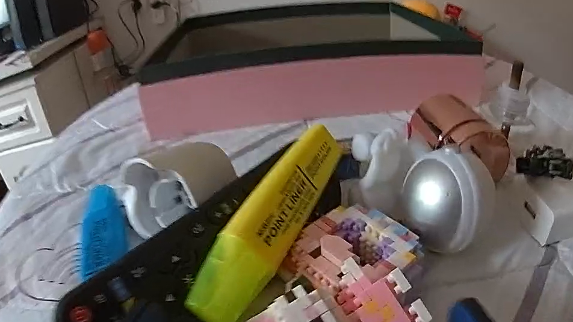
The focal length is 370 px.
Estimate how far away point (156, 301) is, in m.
0.122
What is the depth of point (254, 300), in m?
0.145
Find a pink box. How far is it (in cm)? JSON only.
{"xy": [312, 90], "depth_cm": 27.0}
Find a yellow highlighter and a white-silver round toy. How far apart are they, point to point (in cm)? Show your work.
Yellow highlighter: at (269, 222), depth ≈ 13.9 cm
White-silver round toy: at (439, 204), depth ≈ 14.4 cm
Offset in the image plane ≈ 6.8 cm
Depth offset = 14.4 - 13.9 = 0.5 cm
Straight-line distance = sqrt(offset in the image plane^2 + depth offset^2) = sqrt(6.8^2 + 0.5^2) = 6.8 cm
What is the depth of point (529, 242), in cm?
16.0
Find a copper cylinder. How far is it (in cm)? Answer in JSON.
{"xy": [460, 133], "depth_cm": 18.7}
